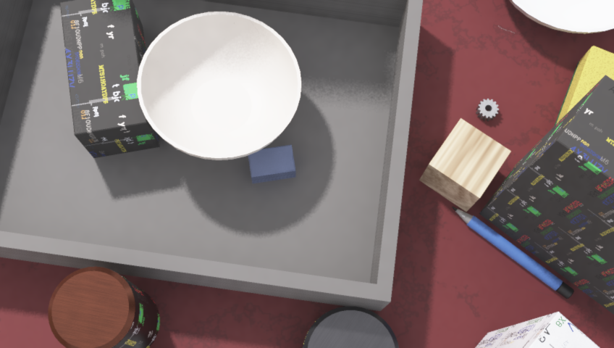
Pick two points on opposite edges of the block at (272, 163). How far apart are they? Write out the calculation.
Real size ~ 4.1 cm
Edge pixels: (249, 167), (293, 160)
Size in the image = sqrt((293 - 249)**2 + (167 - 160)**2) = 45 px
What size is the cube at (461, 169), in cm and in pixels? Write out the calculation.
Real size ~ 7.1 cm
Edge pixels: (444, 196), (485, 134)
Size in the image = sqrt((485 - 444)**2 + (196 - 134)**2) = 74 px
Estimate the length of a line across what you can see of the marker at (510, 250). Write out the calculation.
Real size ~ 13.4 cm
Edge pixels: (452, 206), (571, 295)
Size in the image = sqrt((571 - 452)**2 + (295 - 206)**2) = 149 px
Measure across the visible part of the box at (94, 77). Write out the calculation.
Real size ~ 6.2 cm
Edge pixels: (69, 81), (138, 71)
Size in the image = sqrt((138 - 69)**2 + (81 - 71)**2) = 70 px
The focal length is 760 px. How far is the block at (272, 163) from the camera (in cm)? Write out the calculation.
Depth = focal length * real size / size in the image = 760 * 4.1 / 45 = 69.2 cm
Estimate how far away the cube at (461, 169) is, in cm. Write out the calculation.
Depth = focal length * real size / size in the image = 760 * 7.1 / 74 = 72.9 cm
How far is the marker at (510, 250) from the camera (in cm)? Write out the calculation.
Depth = focal length * real size / size in the image = 760 * 13.4 / 149 = 68.3 cm
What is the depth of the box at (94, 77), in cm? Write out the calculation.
Depth = focal length * real size / size in the image = 760 * 6.2 / 70 = 67.3 cm
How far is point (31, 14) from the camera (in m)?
0.771
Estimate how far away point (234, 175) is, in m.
0.729
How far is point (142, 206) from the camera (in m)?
0.719
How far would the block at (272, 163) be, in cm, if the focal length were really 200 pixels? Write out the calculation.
Depth = focal length * real size / size in the image = 200 * 4.1 / 45 = 18.2 cm
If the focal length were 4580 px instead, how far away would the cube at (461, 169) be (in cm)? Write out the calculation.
Depth = focal length * real size / size in the image = 4580 * 7.1 / 74 = 439.4 cm
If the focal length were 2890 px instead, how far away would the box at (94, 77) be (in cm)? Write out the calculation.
Depth = focal length * real size / size in the image = 2890 * 6.2 / 70 = 256.0 cm
